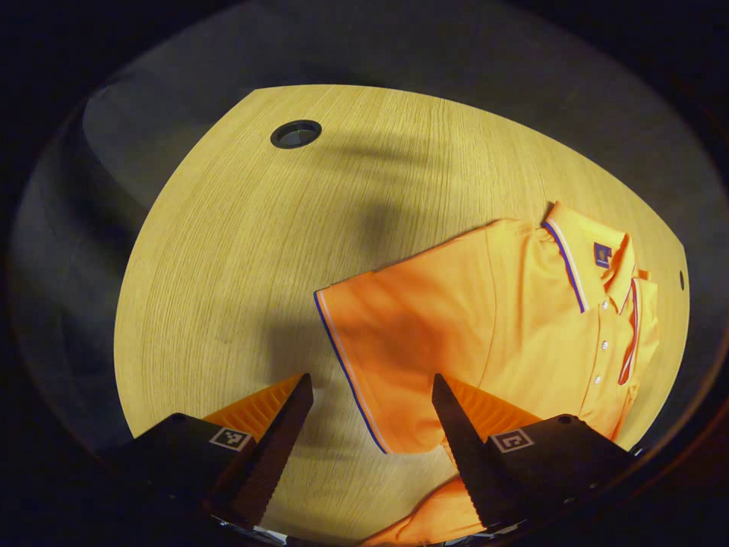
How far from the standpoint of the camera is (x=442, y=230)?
18.3 cm

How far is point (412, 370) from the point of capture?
15.1 cm

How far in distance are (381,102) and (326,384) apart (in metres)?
0.341

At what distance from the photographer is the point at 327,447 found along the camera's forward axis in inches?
5.31

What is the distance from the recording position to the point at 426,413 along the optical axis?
14.2 centimetres

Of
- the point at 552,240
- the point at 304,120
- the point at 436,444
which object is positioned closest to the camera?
the point at 436,444

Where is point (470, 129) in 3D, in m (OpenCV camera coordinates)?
(0.125, -0.197, 0.222)

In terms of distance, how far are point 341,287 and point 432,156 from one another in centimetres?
16.8

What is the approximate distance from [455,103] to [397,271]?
0.289 metres

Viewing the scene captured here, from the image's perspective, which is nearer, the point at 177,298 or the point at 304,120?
the point at 177,298

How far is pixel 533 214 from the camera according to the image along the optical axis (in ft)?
0.631

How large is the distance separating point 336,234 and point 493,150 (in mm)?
211

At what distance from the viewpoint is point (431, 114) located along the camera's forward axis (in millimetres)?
227

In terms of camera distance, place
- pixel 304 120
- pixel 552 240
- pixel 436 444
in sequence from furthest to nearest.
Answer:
pixel 304 120
pixel 552 240
pixel 436 444

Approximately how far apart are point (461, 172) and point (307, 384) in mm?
238

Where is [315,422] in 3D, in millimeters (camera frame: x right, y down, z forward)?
(-36, 120, 141)

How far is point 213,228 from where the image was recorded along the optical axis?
177 mm

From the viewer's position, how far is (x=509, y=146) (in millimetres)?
219

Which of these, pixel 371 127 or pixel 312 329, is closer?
pixel 312 329

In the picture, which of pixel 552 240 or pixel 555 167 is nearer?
pixel 552 240

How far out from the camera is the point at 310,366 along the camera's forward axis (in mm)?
152

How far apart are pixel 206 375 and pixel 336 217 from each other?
0.577 ft

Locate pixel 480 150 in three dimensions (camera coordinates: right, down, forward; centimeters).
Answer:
(12.5, -15.4, 21.3)
